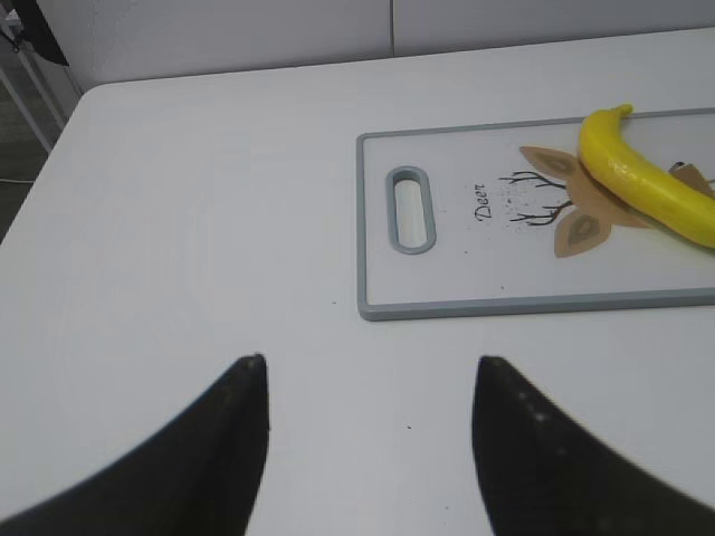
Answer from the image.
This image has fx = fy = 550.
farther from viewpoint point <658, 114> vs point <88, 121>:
point <88, 121>
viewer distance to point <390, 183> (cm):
51.2
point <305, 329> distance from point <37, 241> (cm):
27.7
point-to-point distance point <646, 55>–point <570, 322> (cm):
39.5
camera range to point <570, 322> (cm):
40.5
